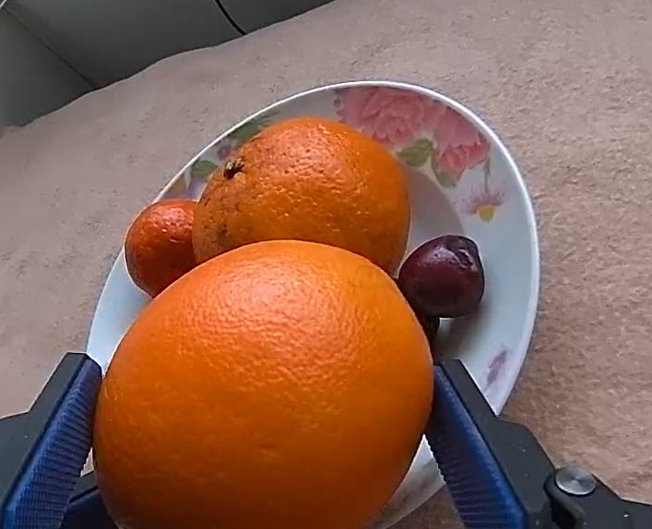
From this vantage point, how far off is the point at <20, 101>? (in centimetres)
56.8
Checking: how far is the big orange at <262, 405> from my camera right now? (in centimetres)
9.0
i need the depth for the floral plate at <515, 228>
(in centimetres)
15.4
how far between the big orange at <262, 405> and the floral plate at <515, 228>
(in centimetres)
9.6
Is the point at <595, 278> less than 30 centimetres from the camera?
yes
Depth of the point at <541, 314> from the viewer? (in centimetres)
16.5
